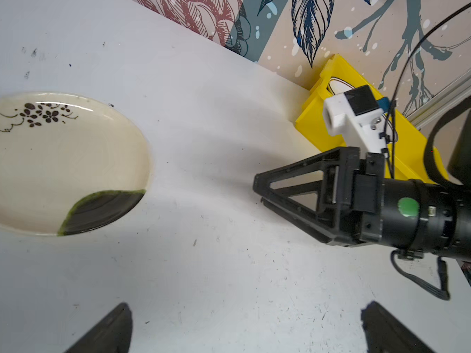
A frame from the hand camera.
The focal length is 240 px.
how far left or right do the fingers have to go to be in line with the plate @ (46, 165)
(in mm) No need to be exact. Tell me briefly. 192 millimetres left, roughly.
How far must I push the gripper forward so the fingertips line up with the plate? (in mm) No need to be exact. Answer in a sentence. It's 145 millimetres.
